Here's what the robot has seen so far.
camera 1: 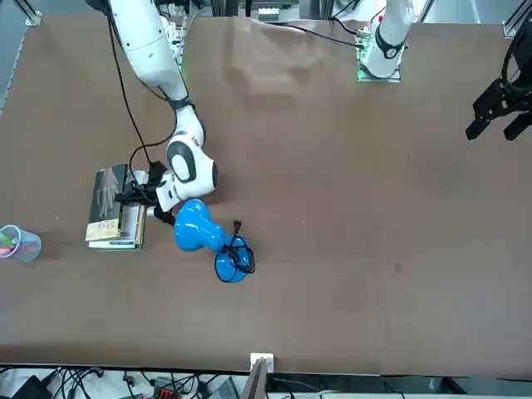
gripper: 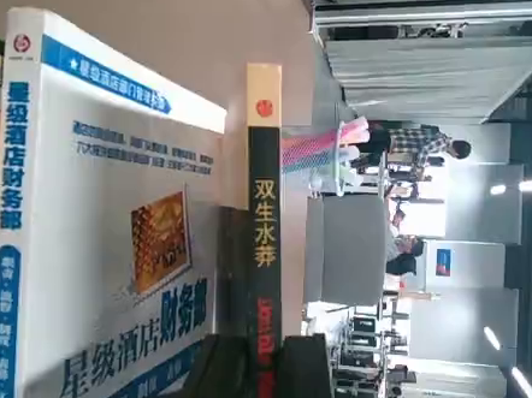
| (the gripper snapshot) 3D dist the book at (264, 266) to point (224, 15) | 14.3 in. |
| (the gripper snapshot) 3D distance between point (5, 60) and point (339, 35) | 198.6 in. |
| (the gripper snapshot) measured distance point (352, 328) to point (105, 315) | 260.8 in. |
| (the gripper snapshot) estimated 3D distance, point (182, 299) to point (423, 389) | 264.1 in. |
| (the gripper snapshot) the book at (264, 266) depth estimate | 5.1 in. |
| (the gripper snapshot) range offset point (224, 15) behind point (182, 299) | 6.6 in. |
